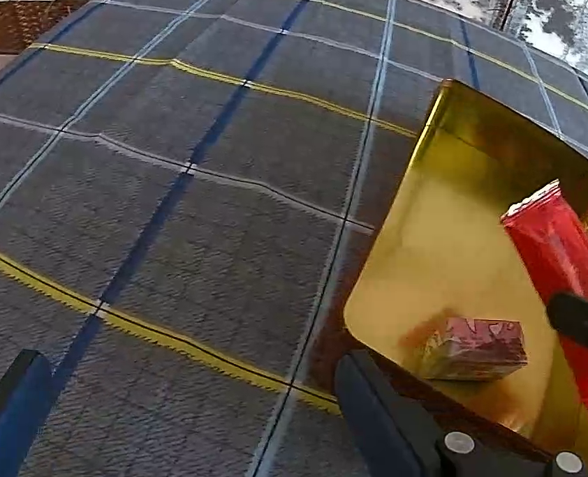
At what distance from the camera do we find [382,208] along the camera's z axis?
0.27 m

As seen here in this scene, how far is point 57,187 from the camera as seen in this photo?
0.24 metres

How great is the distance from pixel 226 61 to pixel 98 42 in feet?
0.42

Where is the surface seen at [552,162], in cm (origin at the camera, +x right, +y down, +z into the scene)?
(21.2, -5.8, 29.8)

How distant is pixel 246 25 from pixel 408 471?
418 millimetres

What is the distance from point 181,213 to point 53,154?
4.16 inches

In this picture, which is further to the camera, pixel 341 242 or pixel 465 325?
pixel 341 242

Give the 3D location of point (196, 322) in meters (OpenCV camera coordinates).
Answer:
(-0.047, 0.042, 0.205)

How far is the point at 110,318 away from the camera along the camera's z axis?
7.75 inches

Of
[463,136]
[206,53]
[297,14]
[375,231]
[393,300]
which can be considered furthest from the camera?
[297,14]

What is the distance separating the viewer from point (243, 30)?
1.275ft

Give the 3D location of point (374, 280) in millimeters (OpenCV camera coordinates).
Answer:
(46, 23, 239)

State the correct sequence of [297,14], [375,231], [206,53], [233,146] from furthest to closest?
[297,14], [206,53], [233,146], [375,231]

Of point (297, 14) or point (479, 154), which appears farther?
point (297, 14)

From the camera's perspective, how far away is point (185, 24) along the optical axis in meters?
0.38

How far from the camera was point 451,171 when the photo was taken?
0.31m

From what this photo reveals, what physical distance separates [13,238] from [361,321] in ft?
0.66

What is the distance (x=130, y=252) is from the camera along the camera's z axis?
221 millimetres

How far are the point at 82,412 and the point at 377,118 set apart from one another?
0.29 metres

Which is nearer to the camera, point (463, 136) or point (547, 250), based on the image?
point (547, 250)

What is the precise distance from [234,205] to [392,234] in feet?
0.32

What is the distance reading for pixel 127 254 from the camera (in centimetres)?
22.0

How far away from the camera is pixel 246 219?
0.814 feet
